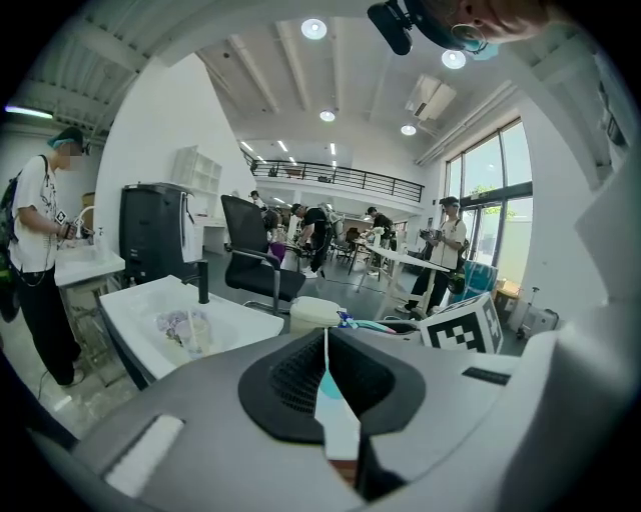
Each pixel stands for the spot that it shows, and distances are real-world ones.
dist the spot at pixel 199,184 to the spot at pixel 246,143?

19.3 feet.

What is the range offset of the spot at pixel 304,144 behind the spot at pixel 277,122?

2.9 feet.

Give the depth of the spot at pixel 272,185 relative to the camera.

18.1 feet.

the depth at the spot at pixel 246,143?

19.8 feet.

